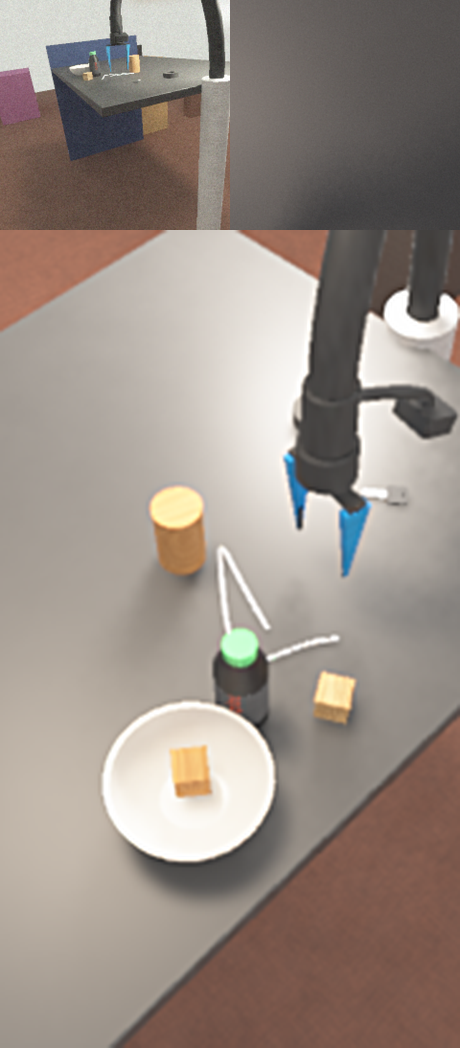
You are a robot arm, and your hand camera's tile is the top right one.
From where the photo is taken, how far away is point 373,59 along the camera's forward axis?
16.0 cm

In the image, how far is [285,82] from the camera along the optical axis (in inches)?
6.38

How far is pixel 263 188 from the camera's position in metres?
0.172

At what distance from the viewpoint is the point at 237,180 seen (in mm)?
171

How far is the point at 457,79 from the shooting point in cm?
16.1

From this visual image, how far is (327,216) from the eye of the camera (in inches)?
6.86

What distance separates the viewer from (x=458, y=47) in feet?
0.521

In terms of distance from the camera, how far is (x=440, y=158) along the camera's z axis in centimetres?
16.8
